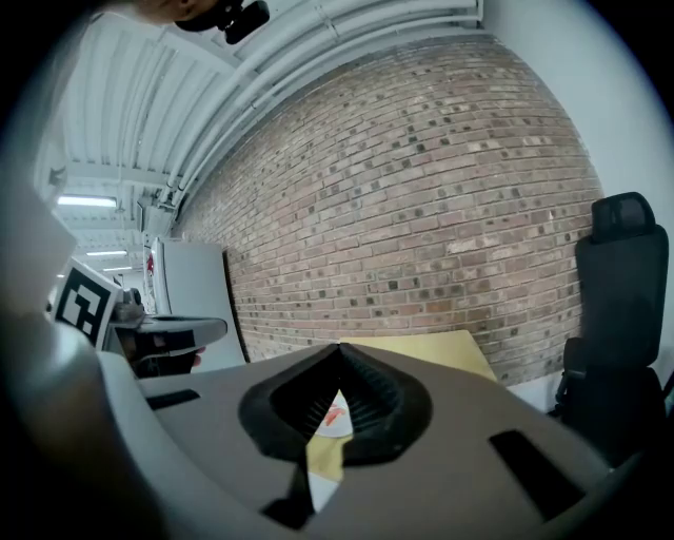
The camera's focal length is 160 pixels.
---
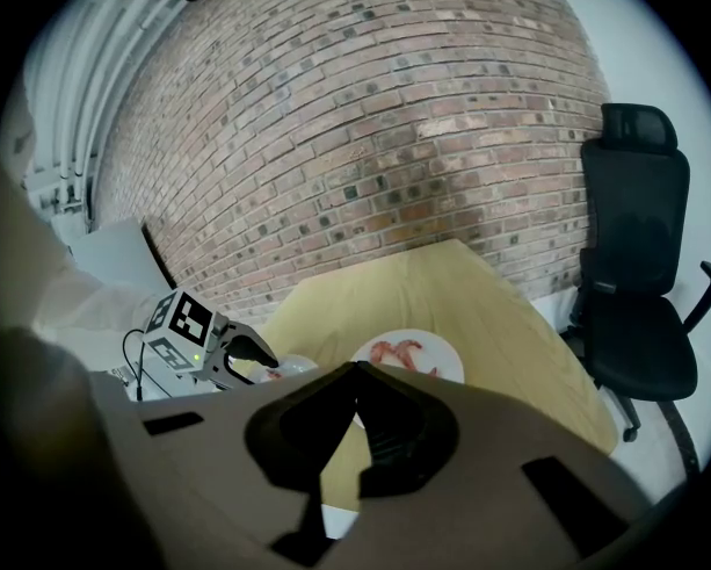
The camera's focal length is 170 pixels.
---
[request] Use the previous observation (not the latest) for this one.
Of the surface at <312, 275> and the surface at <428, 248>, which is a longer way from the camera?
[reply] the surface at <312, 275>
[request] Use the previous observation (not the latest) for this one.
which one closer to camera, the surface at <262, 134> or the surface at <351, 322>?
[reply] the surface at <351, 322>
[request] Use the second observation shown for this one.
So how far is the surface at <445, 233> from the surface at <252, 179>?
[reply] 0.726 metres
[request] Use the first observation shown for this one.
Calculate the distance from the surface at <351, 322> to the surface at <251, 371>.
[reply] 0.778 metres
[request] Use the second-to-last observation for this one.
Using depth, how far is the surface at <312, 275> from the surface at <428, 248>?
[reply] 0.606 metres
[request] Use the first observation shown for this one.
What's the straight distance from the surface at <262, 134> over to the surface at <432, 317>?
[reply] 1.776 metres
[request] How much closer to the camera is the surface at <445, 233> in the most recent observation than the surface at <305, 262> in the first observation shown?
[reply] 0.359 metres
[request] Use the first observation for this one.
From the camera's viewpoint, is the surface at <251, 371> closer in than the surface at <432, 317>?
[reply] yes
